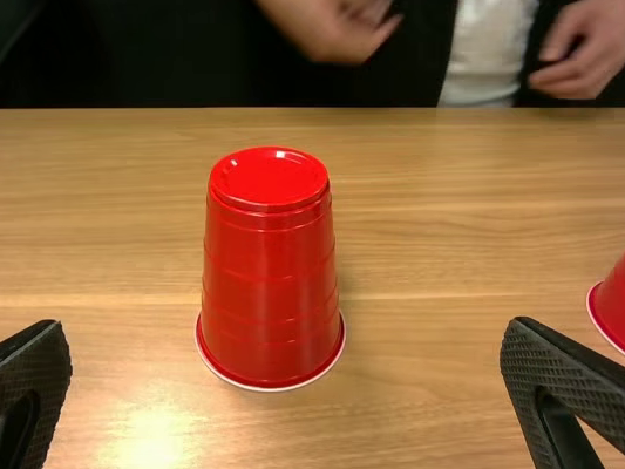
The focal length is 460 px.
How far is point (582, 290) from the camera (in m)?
0.326
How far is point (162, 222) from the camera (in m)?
0.392
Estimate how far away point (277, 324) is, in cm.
23.5
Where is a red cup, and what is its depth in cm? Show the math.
Position in the image: (270, 326)
Edges: (270, 148), (270, 391)
Span in pixels = 391 - 148 = 243 px
Actual span ≈ 13.6 cm
Distance = focal length · actual span / span in pixels = 460 · 13.6 / 243 = 25.7 cm
